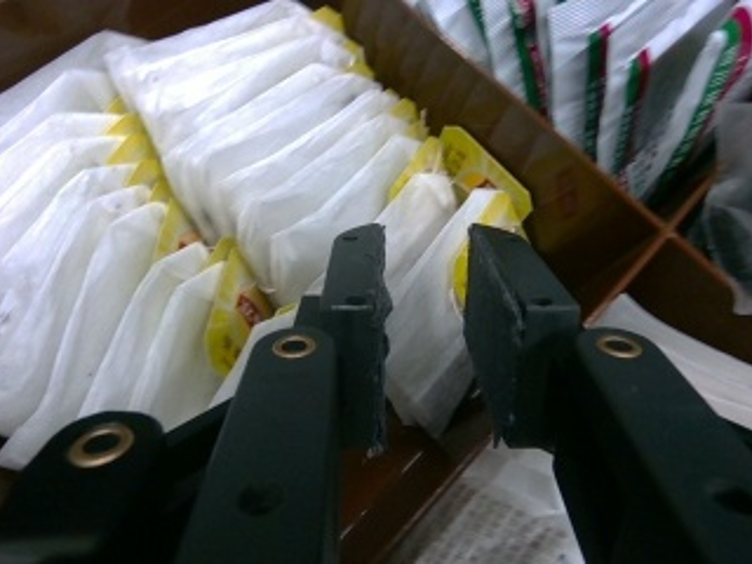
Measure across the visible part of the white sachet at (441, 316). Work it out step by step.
True size ≈ 6.0 cm
Opposite edges: (405, 420), (486, 188)
Apparent size = √((486 − 405)² + (420 − 188)²) = 246 px
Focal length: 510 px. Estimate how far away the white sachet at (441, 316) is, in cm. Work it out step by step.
Depth = focal length × true size ÷ apparent size = 510 × 6.0 ÷ 246 = 12.4 cm
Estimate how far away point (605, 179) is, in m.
0.113
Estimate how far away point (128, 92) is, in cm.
11.8
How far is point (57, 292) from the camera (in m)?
0.099
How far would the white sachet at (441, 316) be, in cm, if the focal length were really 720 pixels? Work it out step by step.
Depth = focal length × true size ÷ apparent size = 720 × 6.0 ÷ 246 = 17.6 cm
